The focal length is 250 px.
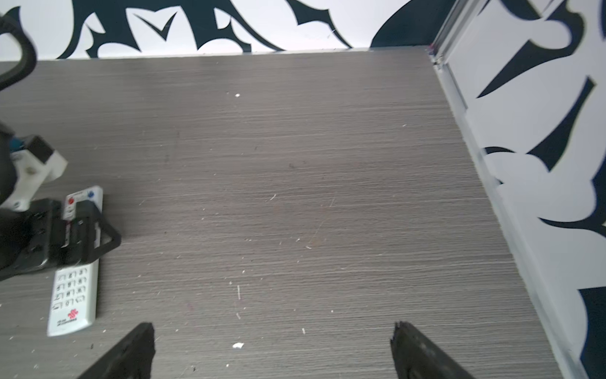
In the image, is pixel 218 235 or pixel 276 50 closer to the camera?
pixel 218 235

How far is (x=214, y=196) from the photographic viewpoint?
1.214 ft

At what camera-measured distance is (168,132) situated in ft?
1.354

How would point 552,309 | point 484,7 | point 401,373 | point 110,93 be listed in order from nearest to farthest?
point 401,373 < point 552,309 < point 110,93 < point 484,7

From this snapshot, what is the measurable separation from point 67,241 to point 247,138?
0.902 ft

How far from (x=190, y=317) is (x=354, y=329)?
0.207 m

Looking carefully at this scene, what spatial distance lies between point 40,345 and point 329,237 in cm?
38.9

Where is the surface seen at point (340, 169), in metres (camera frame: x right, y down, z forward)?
(0.057, -0.031, 0.412)

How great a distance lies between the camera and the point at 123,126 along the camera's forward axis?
1.346ft

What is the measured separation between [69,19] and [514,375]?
881 millimetres

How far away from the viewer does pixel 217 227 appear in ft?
1.150

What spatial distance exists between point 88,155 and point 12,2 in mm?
327

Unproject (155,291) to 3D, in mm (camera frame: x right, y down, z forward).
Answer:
(-197, 127, 306)

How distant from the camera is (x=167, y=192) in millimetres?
365

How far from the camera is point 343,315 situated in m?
0.319

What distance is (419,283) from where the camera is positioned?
0.346m

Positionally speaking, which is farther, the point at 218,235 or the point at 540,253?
the point at 540,253

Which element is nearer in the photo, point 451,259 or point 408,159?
point 451,259

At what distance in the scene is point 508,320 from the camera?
338mm

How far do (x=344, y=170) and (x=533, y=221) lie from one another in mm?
295

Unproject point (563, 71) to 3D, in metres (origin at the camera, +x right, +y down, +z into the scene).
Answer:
(0.349, -0.150, 0.380)

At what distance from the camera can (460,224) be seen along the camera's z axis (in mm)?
388

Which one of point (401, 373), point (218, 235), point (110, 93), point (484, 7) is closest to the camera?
point (401, 373)
